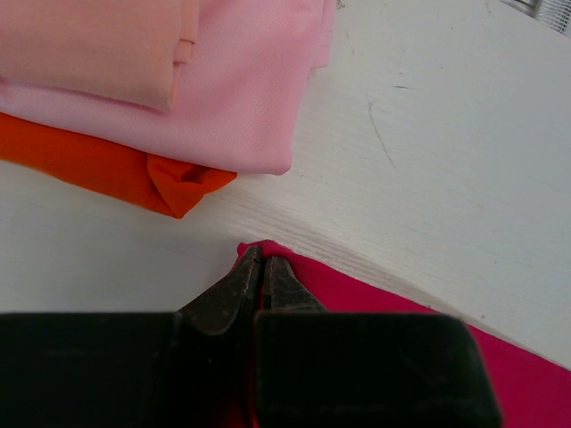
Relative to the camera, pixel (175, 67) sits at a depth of 12.9 cm.
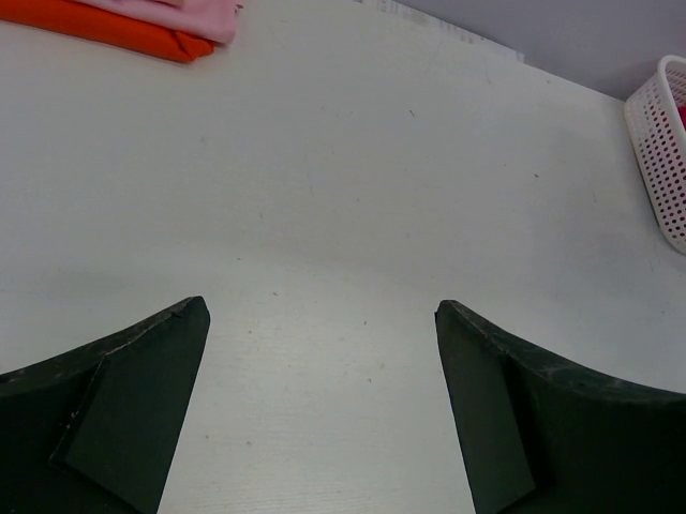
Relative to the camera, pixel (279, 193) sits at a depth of 43.6 cm.
